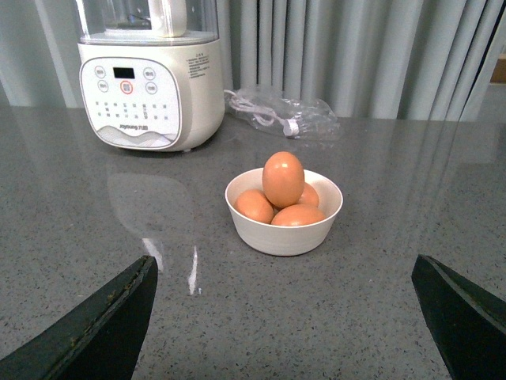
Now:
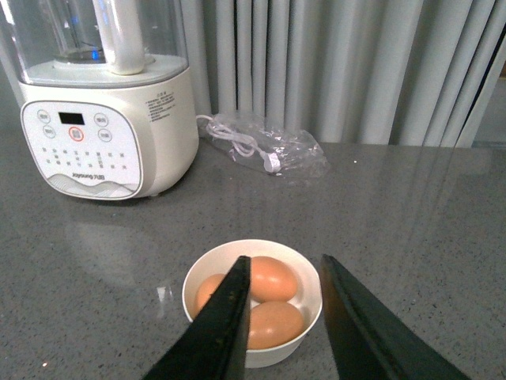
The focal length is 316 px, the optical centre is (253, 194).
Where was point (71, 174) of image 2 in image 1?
[118, 125]
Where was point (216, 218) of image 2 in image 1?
[243, 166]
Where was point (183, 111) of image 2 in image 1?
[215, 74]
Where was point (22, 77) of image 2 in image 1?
[82, 39]
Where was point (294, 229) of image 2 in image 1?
hidden
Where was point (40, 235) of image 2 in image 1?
[92, 176]
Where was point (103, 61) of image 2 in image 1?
[150, 28]
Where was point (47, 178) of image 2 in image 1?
[96, 130]
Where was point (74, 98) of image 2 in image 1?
[128, 54]
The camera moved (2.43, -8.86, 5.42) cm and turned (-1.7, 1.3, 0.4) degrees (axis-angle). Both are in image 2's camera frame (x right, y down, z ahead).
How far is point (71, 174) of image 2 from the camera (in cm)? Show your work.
In image 1: (118, 125)
Lens distortion: small
Without the rotation = (118, 125) rotated by (1.7, -1.3, -0.4) degrees = (108, 115)
Parallax in y = 115 - 174 = -59 px
Pixels from centre = 115 - 194 = -79 px
Depth = (focal length * move down - pixels from centre * move ahead) / parallax = (316 * (-8.86) - (-79) * 5.42) / (-59) = (-2799.76 - (-428.18)) / (-59) = -2371.58 / (-59) = 40.2 cm
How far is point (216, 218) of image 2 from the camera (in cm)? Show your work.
In image 1: (243, 166)
Lens distortion: small
Without the rotation = (243, 166) rotated by (1.7, -1.3, -0.4) degrees = (236, 157)
Parallax in y = 157 - 218 = -61 px
Pixels from centre = 157 - 194 = -37 px
Depth = (focal length * move down - pixels from centre * move ahead) / parallax = (316 * (-8.86) - (-37) * 5.42) / (-61) = (-2799.76 - (-200.54)) / (-61) = -2599.22 / (-61) = 42.6 cm
